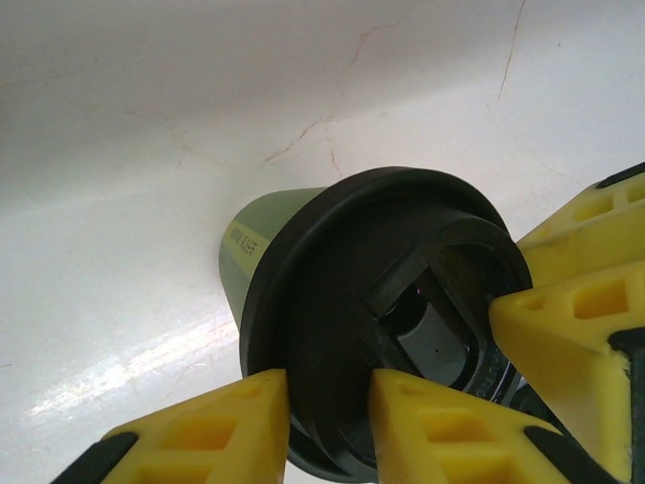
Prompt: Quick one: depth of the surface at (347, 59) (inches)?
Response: 7.9 in

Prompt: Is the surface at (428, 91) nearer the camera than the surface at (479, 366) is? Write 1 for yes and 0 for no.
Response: 0

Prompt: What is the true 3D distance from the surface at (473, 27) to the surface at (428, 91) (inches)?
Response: 1.9 in

